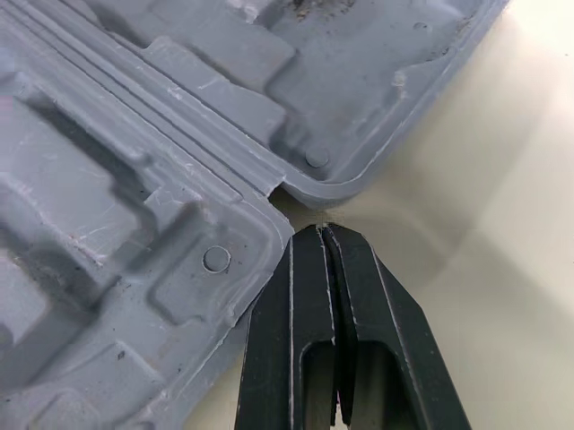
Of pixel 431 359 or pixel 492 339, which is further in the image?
pixel 492 339

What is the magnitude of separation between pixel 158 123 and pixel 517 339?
118mm

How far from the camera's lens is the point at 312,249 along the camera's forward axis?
3.14 inches

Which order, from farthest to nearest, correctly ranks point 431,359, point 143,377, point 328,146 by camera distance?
point 328,146, point 143,377, point 431,359

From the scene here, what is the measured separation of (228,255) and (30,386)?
0.059 m

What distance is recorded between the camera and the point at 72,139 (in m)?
0.103

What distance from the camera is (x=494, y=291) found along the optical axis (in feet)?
0.333

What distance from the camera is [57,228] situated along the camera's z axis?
0.299 feet

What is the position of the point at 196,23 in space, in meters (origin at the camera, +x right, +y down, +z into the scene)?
(-0.032, -0.067, 0.123)

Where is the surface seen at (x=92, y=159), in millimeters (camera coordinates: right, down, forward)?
(-56, -16, 101)

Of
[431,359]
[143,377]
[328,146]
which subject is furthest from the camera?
[328,146]

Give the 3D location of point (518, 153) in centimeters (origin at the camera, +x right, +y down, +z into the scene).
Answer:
(7.8, -2.0, 11.7)

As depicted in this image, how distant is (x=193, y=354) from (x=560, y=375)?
0.322 ft

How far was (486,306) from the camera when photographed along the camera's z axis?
100mm

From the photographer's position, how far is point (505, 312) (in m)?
0.100

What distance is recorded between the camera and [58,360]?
9.1 centimetres

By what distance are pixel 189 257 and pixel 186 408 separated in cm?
3.8

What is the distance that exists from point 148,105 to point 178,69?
0.017 metres

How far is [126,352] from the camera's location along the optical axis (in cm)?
9.1

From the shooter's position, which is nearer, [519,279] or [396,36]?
[519,279]

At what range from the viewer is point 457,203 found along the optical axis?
0.109 m

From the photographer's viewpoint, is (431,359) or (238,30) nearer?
(431,359)

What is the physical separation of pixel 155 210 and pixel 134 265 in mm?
16
